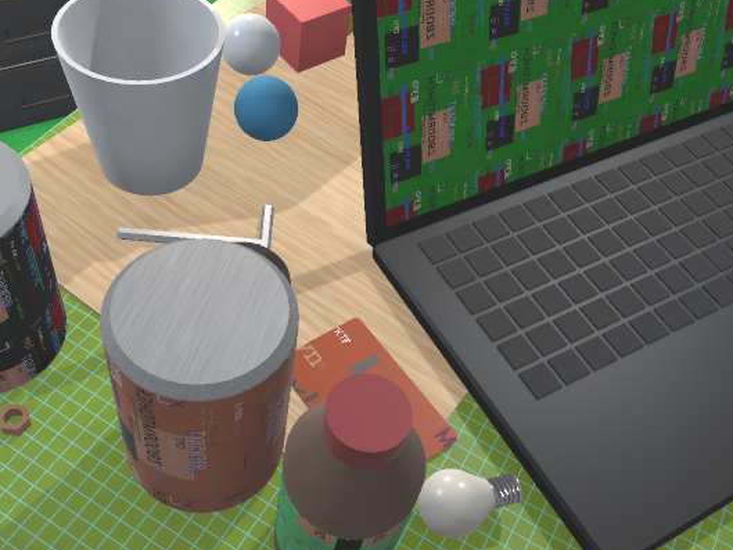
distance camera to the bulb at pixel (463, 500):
14.3 inches
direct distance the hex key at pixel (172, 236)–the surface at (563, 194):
9.3 inches
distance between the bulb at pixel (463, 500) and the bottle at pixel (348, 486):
3.7 inches
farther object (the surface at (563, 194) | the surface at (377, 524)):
the surface at (563, 194)
